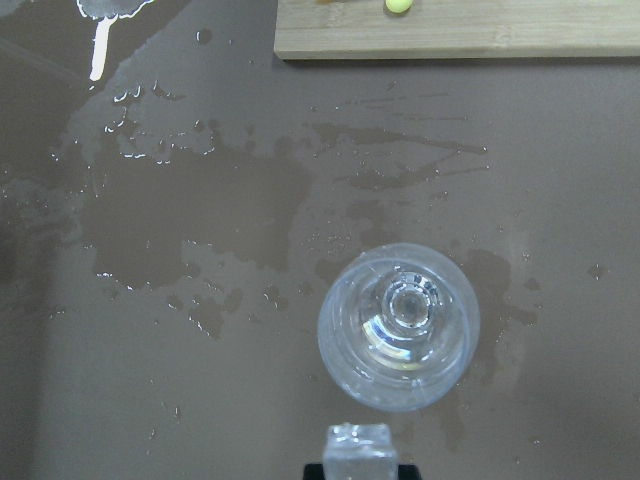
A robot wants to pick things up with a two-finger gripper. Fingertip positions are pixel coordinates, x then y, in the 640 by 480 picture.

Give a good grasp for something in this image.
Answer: [[328, 277], [474, 381]]

